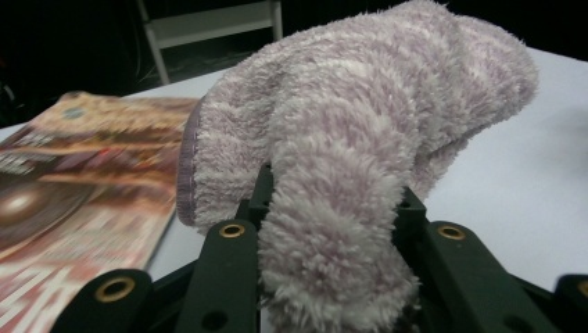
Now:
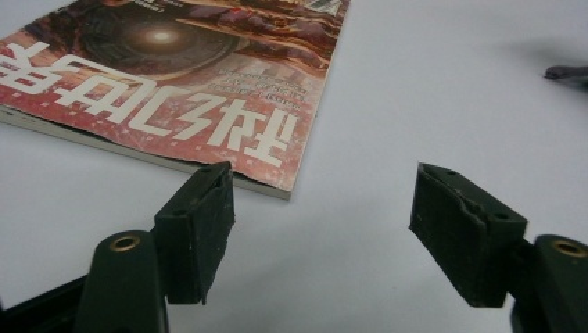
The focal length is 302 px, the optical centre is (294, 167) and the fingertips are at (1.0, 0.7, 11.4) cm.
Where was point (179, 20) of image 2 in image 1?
[42, 178]
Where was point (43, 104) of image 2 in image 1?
out of view
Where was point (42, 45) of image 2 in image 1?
out of view
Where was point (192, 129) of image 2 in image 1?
[3, 319]
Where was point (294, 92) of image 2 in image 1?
[128, 243]
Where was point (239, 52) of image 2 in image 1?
[90, 203]
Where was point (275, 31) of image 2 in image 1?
[135, 167]
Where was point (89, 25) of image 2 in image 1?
out of view
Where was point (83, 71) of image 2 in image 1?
out of view
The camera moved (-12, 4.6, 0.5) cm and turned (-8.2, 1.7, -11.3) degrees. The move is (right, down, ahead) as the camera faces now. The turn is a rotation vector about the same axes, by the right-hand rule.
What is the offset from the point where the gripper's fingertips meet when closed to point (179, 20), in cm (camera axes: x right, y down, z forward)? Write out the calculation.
In image 1: (42, 178)
Lens distortion: small
With the camera's turn undone = (42, 178) rotated by (8.2, -1.7, 11.3) degrees = (29, 82)
Disparity in x = 29 - 179 = -150 px
Pixels from centre = 29 - 294 = -265 px
Depth = (focal length · move right - pixels from centre · move ahead) / disparity = (302 · (-12) - (-265) · 0.5) / (-150) = (-3624 - (-132.5)) / (-150) = -3491.5 / (-150) = 23.3 cm
Right of the camera = (x - centre x) · depth / focal length = (179 - 294) · 23.3 / 302 = -8.9 cm
Down from the camera = (y - centre y) · depth / focal length = (20 - 167) · 23.3 / 302 = -11.3 cm
From the fingertips = (right, down, depth) - fingertips = (-8.9, -11.3, 23.3) - (1.0, 0.7, 11.4) = (-9.9, -12.0, 11.9) cm
If I closed now, would that point be between the fingertips? no
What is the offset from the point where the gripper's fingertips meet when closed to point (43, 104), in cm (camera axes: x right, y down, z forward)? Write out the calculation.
In image 1: out of view, so can't triangulate
Estimated depth ≈ 15.4 cm
Right of the camera = (x - centre x) · depth / focal length = (43 - 294) · 15.4 / 302 = -12.8 cm
Down from the camera = (y - centre y) · depth / focal length = (104 - 167) · 15.4 / 302 = -3.2 cm
From the fingertips = (right, down, depth) - fingertips = (-12.8, -3.2, 15.4) - (1.0, 0.7, 11.4) = (-13.8, -3.9, 4.0) cm
If I closed now, would that point be between the fingertips? no
